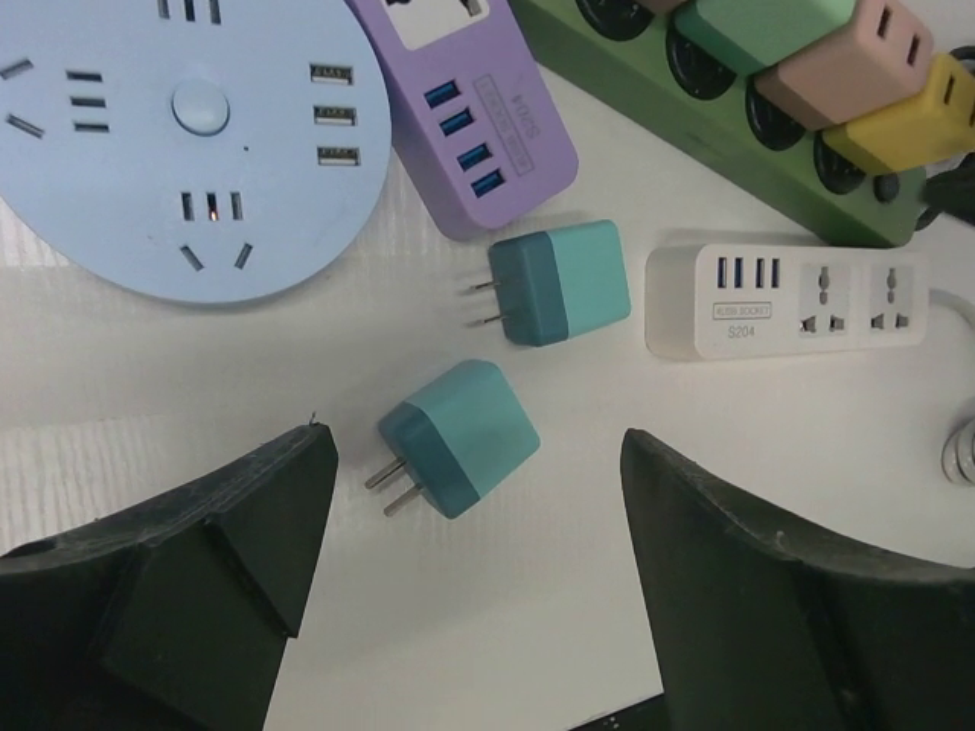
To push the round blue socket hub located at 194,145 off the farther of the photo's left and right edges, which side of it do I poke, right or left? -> left
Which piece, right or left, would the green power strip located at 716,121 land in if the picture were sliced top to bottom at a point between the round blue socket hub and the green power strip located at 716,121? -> right
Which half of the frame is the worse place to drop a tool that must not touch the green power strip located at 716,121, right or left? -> right
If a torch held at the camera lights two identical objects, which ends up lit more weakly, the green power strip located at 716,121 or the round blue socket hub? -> the green power strip
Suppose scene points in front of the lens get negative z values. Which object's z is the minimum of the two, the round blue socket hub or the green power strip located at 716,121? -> the green power strip
